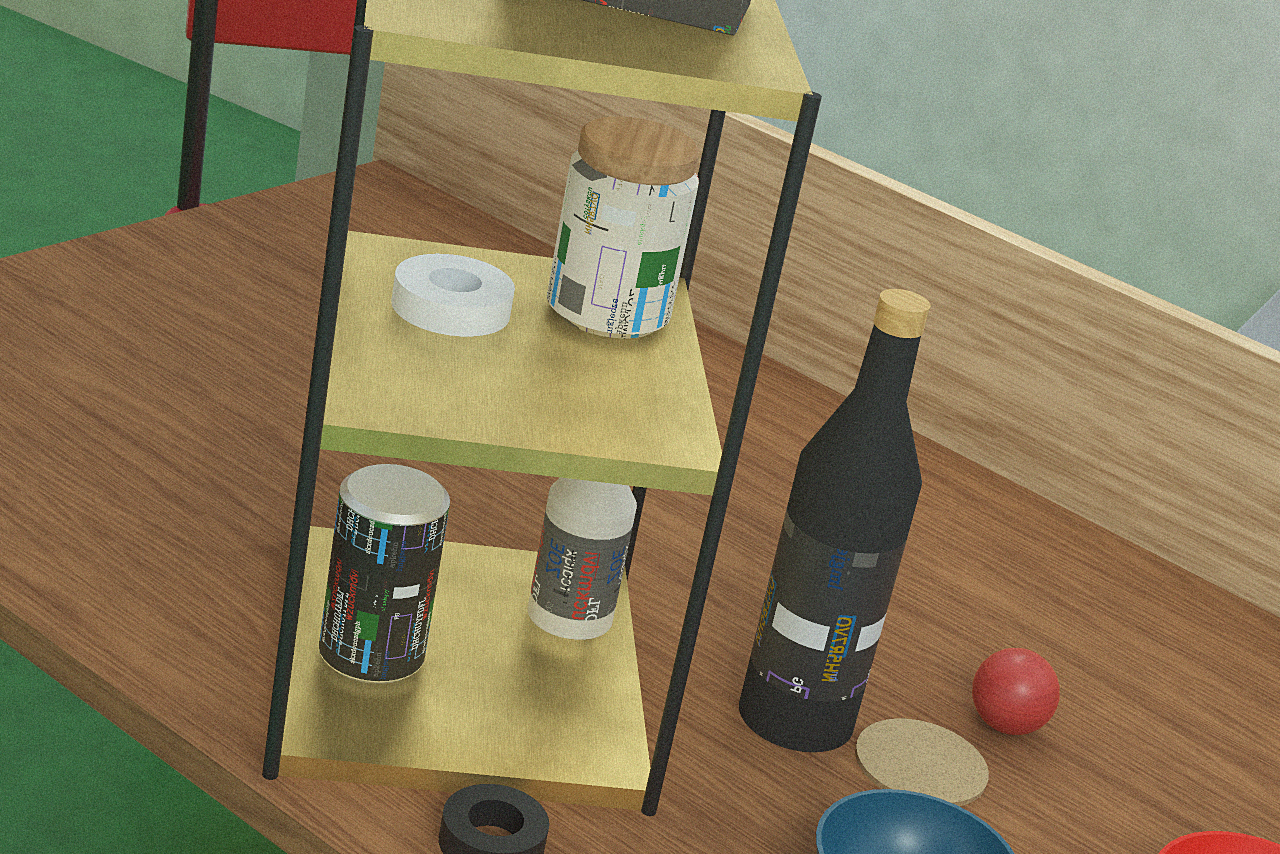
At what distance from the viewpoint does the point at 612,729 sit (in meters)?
1.356

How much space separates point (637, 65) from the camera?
43.10 inches

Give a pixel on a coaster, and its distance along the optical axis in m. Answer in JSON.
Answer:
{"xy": [922, 760], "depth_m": 1.406}

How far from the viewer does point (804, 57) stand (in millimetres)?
3685

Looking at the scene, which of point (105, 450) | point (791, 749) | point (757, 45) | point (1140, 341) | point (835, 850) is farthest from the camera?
point (1140, 341)

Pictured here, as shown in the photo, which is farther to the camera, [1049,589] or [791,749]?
[1049,589]

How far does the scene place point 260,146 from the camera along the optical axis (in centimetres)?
420.1

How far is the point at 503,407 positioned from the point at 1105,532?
2.194ft

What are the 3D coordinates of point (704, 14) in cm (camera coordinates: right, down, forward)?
(3.4, -21.6, 116.0)

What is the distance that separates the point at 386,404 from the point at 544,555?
247 mm

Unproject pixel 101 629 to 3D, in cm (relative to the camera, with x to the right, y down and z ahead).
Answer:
(-33.5, 12.6, 137.7)

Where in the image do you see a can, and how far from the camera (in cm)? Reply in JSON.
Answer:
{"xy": [383, 573], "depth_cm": 131.0}

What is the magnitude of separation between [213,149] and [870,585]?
9.914 feet

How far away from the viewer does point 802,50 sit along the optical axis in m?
3.682

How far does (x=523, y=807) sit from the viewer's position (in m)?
1.269

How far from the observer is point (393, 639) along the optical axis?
4.381 ft

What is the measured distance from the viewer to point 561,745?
1.333 metres

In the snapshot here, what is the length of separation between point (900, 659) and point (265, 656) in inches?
16.99

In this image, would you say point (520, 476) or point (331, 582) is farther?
point (520, 476)
